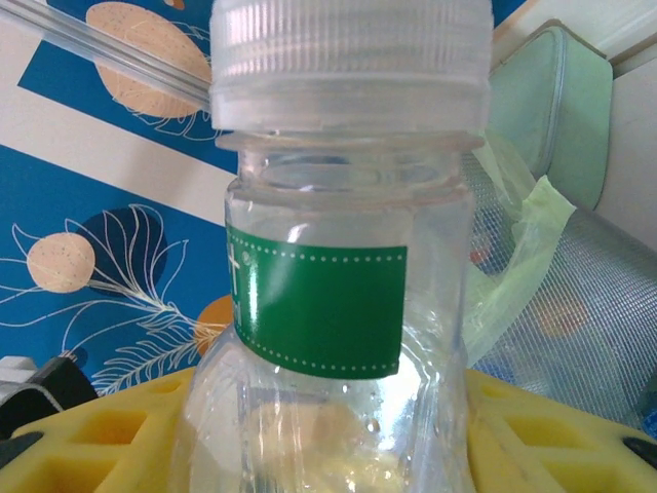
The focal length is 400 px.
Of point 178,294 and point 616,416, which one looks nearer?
point 616,416

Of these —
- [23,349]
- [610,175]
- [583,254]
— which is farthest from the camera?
[23,349]

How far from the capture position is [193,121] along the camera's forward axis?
0.79m

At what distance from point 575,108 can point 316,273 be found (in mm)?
457

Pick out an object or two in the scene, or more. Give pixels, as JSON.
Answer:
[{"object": "green-band bottle", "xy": [329, 308]}]

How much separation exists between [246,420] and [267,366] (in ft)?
0.04

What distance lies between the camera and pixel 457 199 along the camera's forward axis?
79 millimetres

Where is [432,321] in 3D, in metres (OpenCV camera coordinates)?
(0.020, 0.014, 0.077)

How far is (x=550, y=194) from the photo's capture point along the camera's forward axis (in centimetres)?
21.8

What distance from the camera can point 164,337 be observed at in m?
0.71

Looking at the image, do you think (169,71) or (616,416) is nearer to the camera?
(616,416)

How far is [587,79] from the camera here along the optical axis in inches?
17.04

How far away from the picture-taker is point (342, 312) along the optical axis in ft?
0.23

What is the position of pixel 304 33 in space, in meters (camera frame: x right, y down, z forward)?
(-0.004, -0.037, 0.069)

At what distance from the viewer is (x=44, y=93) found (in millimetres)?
699

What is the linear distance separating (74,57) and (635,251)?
2.892ft

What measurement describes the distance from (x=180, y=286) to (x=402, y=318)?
71.9cm

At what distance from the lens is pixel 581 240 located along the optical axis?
0.883ft
